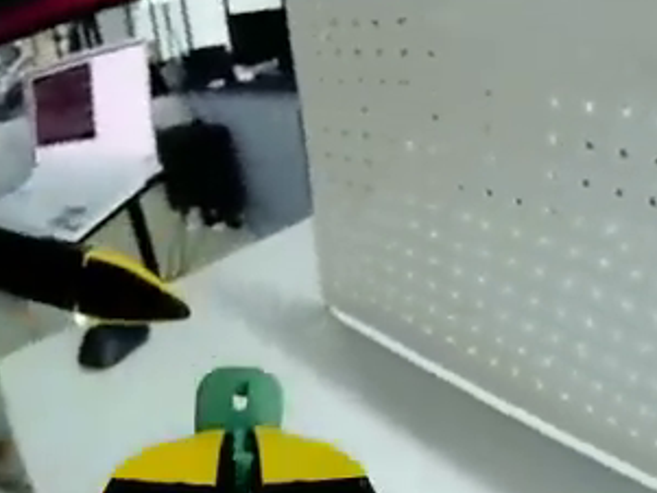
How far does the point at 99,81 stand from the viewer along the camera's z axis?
0.755 metres

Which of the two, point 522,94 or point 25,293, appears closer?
point 25,293

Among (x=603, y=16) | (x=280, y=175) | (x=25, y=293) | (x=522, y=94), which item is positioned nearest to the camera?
(x=25, y=293)

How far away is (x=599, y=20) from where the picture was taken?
225 millimetres

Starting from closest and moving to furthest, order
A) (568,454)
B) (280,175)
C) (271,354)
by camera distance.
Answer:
(568,454) → (271,354) → (280,175)

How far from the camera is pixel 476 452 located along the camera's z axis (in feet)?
1.202

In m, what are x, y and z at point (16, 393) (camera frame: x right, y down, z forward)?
(-0.359, 0.186, 0.439)

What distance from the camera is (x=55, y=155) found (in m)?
0.821

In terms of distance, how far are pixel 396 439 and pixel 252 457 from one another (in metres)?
0.322

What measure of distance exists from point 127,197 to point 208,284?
21.5cm

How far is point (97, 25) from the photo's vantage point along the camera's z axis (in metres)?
0.746

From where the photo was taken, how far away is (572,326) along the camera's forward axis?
324mm

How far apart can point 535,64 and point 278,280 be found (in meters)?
0.461

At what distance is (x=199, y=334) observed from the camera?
21.41 inches

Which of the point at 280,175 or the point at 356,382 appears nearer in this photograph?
the point at 356,382

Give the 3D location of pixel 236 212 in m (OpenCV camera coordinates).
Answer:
(-0.570, -0.210, 2.844)

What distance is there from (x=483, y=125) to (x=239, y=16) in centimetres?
283.2

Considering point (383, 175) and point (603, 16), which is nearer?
point (603, 16)

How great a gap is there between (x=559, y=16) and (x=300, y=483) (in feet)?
0.957

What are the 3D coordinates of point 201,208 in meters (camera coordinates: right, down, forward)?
(-0.788, -0.237, 2.813)

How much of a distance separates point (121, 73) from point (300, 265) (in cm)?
48.2

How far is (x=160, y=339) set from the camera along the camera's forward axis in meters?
0.537

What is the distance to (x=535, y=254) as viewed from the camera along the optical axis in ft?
1.085
